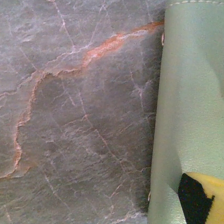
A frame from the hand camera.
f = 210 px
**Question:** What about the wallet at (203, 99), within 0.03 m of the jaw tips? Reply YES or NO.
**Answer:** NO.

